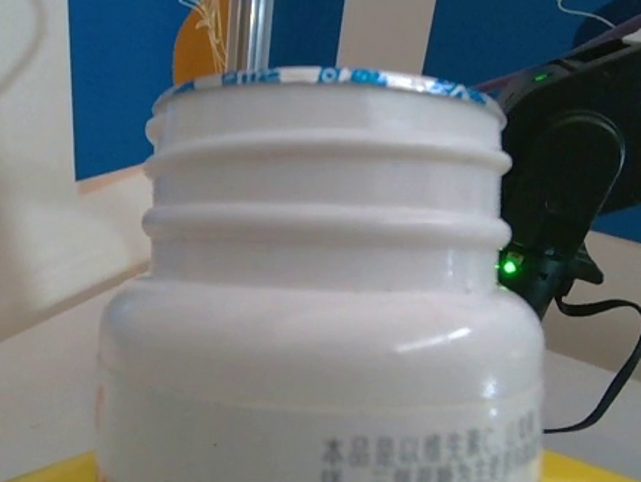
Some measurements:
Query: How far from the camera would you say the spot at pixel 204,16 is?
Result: Maybe 26.9 in.
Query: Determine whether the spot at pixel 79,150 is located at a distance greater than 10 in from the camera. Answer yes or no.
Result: yes
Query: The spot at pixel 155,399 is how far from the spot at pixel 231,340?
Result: I'd say 0.4 in.
